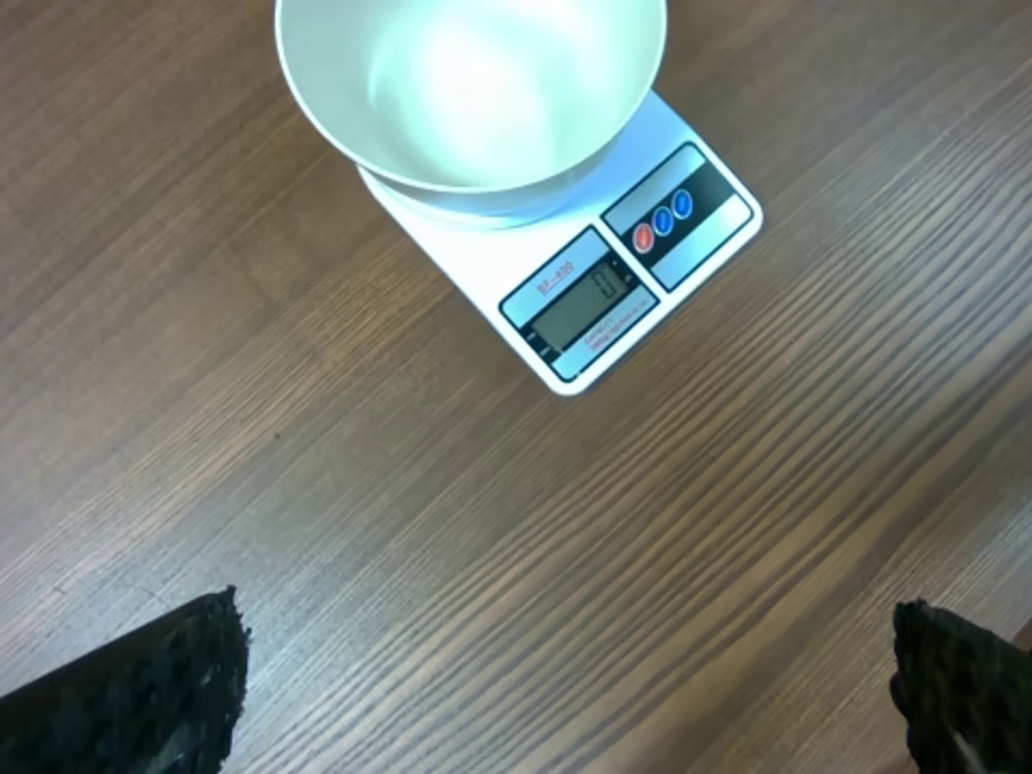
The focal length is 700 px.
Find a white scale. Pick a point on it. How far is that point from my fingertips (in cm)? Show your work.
Where the fingertips would meet: at (577, 635), depth ~ 9.5 cm
White scale: at (575, 278), depth ~ 36.6 cm
Forward = object depth - fingertip depth = 36.6 - 9.5 = 27.1 cm
Right of the fingertips ~ -0.4 cm
Down from the fingertips ~ -9.1 cm
Distance = sqrt(forward**2 + right**2 + down**2) = sqrt(27.1**2 + (-0.4)**2 + (-9.1)**2) = 28.6 cm
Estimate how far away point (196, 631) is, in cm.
8.4
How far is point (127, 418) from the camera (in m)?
0.37
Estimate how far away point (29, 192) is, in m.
0.39
